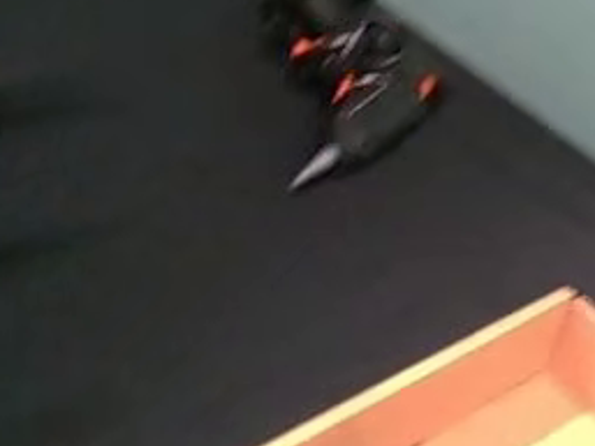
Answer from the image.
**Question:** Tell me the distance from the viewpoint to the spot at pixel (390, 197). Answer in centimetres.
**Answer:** 41.9 centimetres.

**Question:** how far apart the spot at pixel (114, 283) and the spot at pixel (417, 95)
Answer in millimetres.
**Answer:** 184 millimetres.

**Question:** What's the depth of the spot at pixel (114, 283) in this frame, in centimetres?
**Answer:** 36.0 centimetres.

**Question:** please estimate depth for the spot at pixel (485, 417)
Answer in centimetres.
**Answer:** 32.4 centimetres.

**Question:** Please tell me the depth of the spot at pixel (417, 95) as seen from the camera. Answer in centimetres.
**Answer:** 45.6 centimetres.

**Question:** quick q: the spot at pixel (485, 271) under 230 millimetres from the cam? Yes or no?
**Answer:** No.

